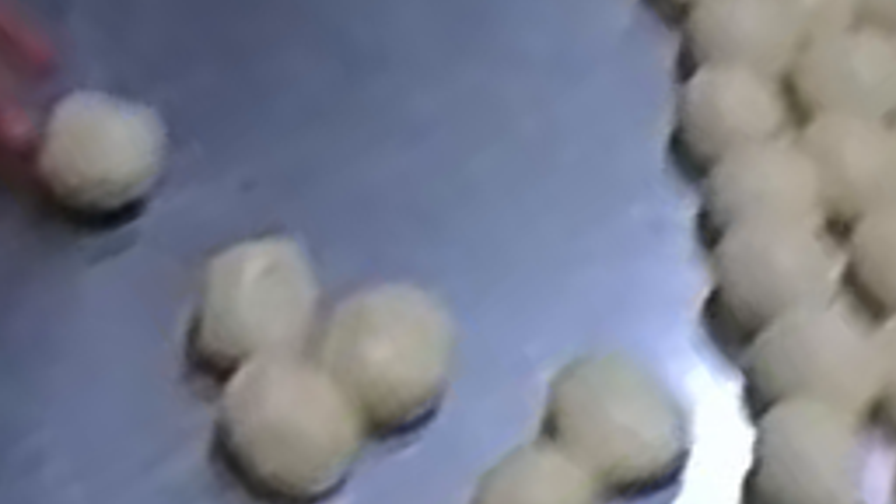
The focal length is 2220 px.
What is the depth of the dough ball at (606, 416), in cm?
74.8
